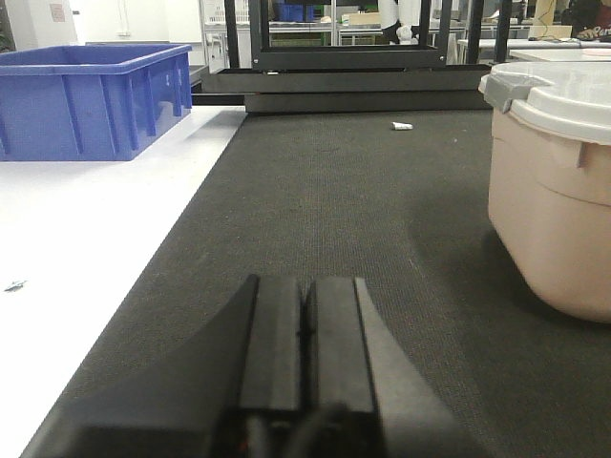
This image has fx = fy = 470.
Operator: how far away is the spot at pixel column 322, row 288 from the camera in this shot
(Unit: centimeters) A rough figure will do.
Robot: That's 11 cm.
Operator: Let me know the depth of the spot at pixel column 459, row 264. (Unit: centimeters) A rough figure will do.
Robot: I'd say 42 cm.
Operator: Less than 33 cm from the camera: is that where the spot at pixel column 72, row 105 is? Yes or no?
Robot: no
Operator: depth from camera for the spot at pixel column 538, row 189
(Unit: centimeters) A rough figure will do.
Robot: I'd say 33 cm.
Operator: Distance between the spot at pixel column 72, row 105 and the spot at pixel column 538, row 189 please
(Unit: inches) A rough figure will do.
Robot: It comes to 27 in.
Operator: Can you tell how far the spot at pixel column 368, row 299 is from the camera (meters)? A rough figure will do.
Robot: Roughly 0.10 m from the viewpoint.
